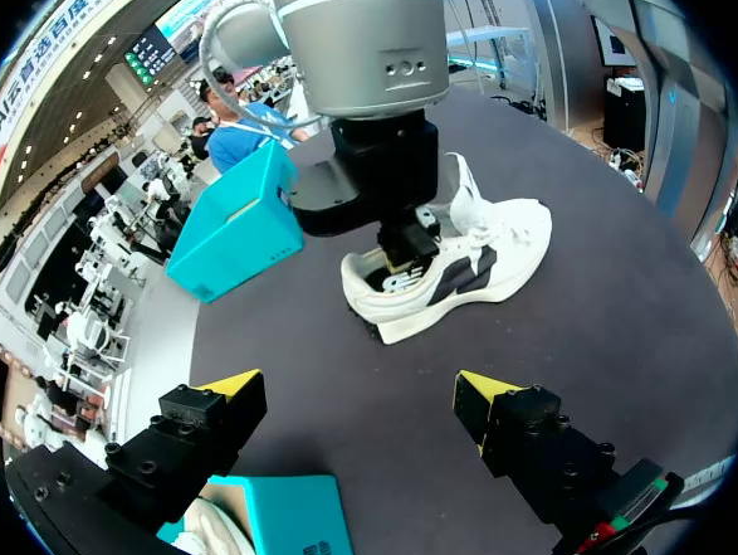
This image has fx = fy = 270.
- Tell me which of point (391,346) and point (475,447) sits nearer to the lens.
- point (475,447)
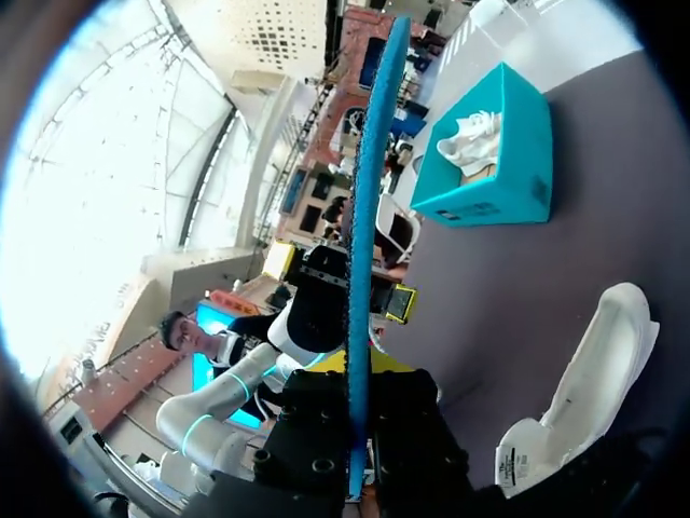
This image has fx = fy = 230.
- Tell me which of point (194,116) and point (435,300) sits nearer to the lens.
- point (435,300)
